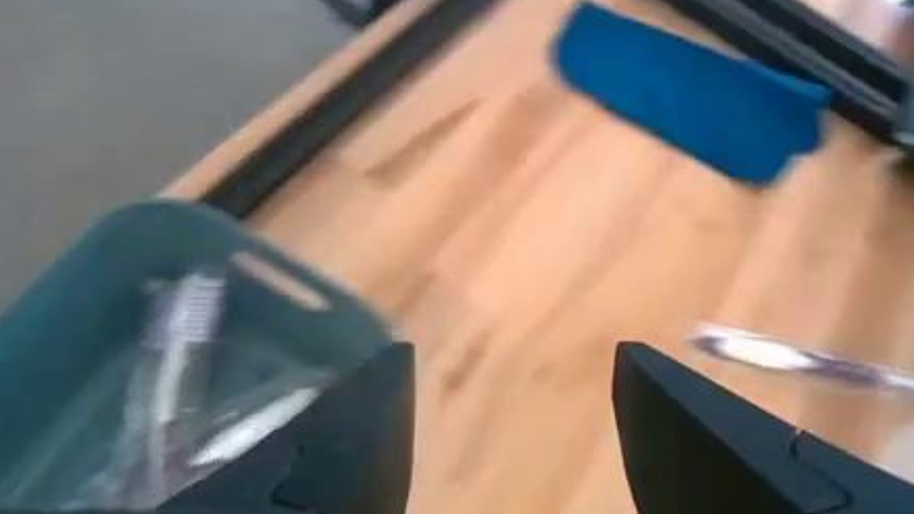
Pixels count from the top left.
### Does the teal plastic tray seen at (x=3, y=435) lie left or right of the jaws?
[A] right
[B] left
B

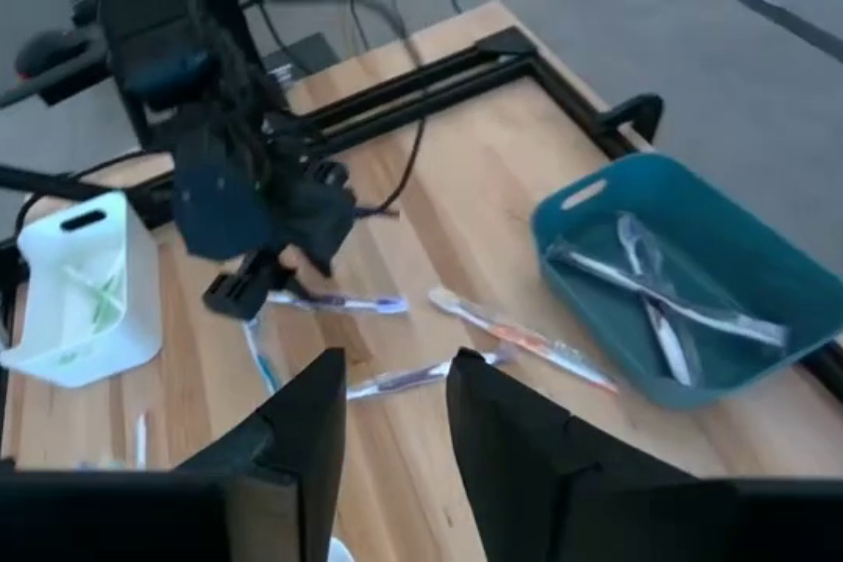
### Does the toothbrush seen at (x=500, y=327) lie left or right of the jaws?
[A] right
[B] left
A

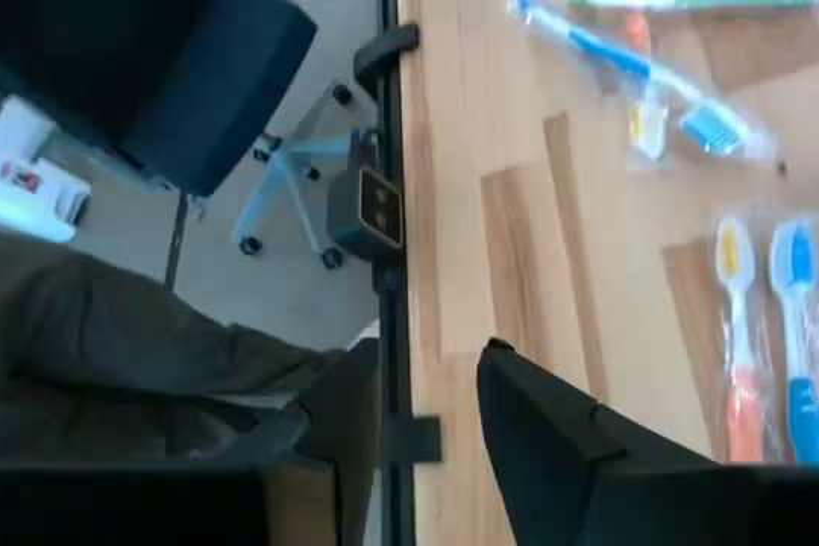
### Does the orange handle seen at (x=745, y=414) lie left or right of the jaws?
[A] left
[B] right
B

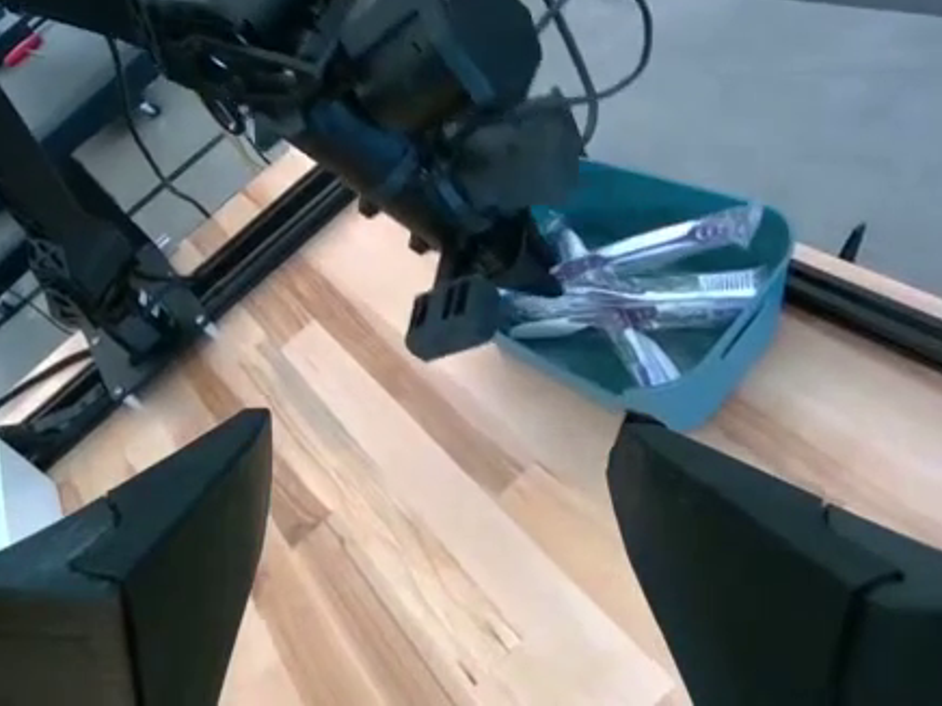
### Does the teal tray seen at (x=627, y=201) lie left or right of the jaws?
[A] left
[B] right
B

